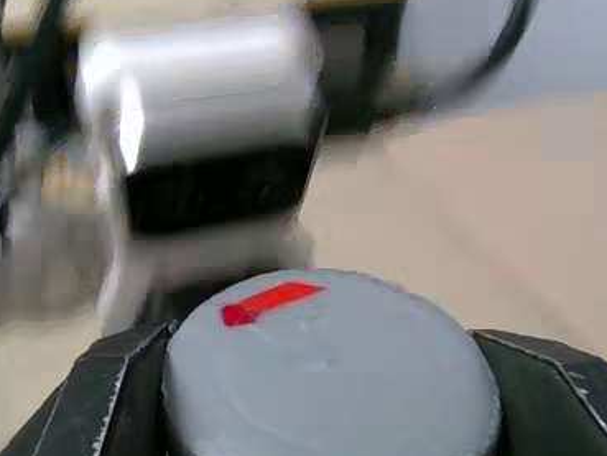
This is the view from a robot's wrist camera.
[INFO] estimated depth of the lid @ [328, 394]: 9 centimetres
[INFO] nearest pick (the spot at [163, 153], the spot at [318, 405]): The spot at [318, 405]
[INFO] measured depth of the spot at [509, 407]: 9 centimetres
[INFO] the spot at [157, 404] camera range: 9 centimetres
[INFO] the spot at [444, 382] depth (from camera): 9 centimetres
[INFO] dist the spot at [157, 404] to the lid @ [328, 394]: 2 centimetres
